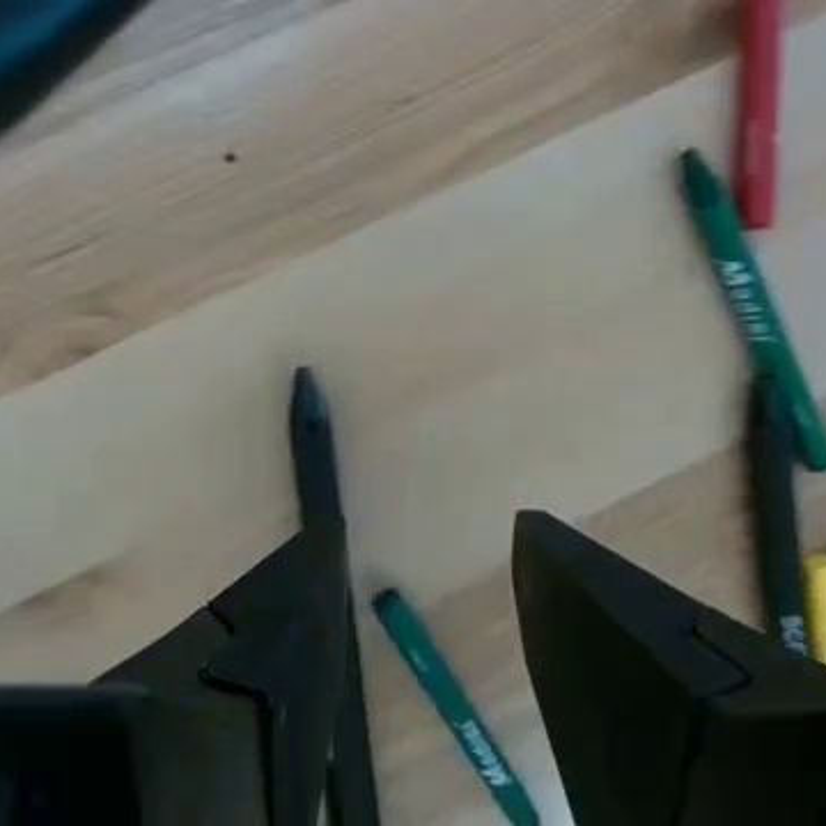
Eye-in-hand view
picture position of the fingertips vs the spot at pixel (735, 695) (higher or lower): Higher
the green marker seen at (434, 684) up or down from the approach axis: Down
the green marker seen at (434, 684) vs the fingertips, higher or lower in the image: Lower
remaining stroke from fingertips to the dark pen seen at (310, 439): 6.0 cm
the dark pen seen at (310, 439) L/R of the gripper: Left
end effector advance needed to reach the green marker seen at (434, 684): 5.6 cm
